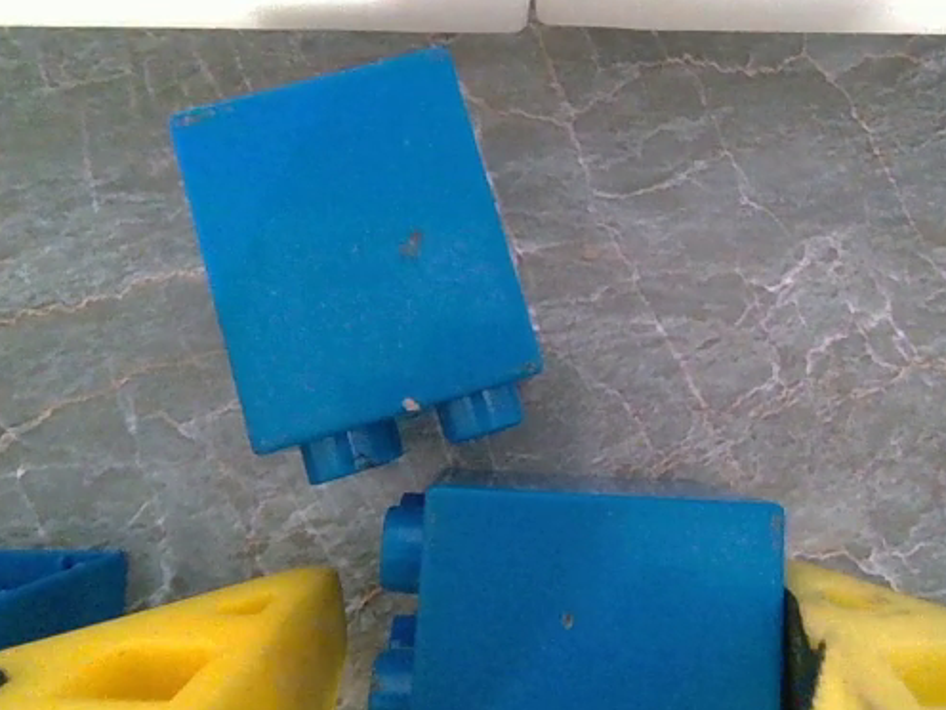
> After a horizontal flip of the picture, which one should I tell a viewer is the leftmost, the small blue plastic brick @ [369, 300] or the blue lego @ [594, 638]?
the blue lego
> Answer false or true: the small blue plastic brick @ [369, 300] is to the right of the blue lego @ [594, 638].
false
